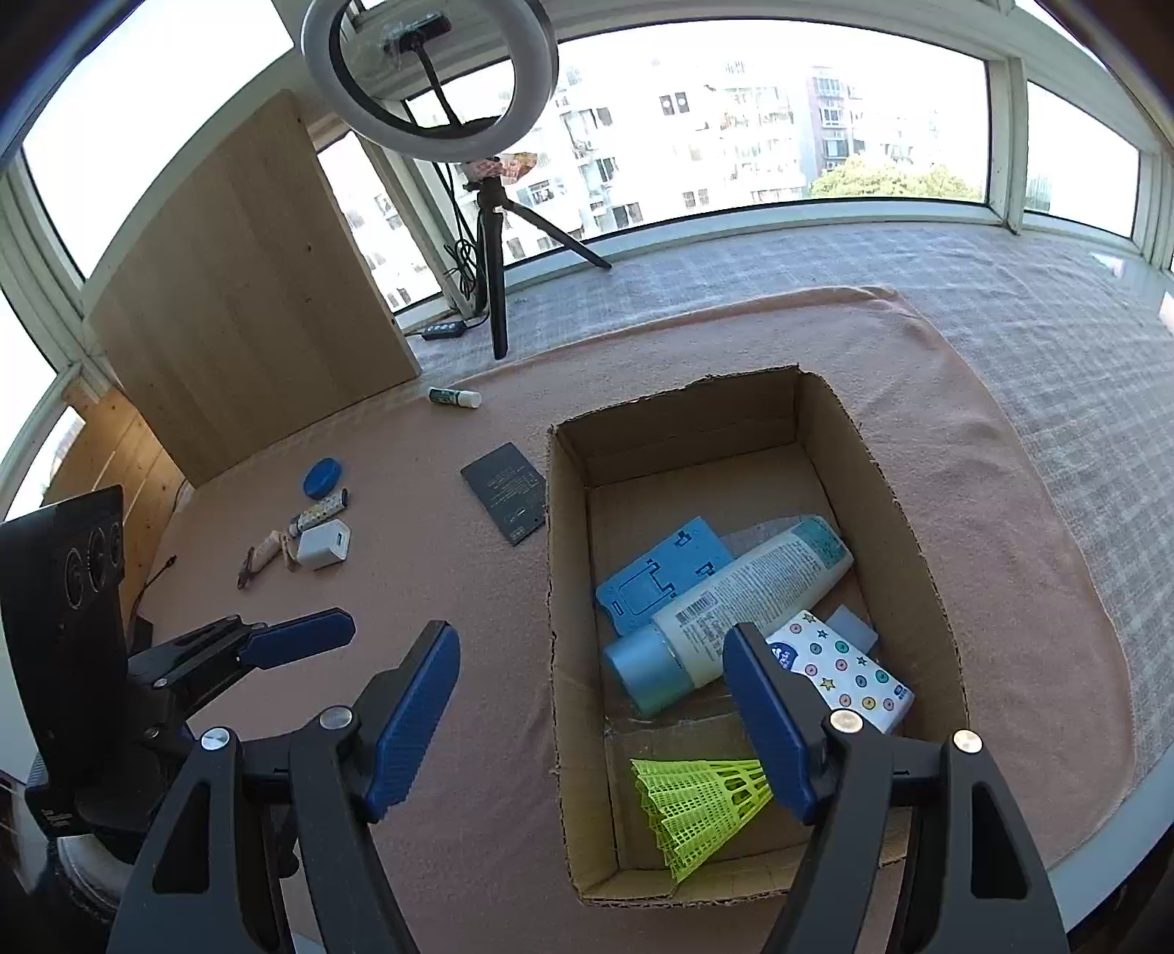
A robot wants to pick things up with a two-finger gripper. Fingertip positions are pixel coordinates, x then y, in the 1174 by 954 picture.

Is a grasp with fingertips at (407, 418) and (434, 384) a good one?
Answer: No

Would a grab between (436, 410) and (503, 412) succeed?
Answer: No

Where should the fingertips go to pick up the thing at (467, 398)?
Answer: [[431, 416], [456, 387]]

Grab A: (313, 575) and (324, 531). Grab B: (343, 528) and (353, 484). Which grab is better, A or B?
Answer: A

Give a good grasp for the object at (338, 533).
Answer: [[313, 578], [350, 521]]

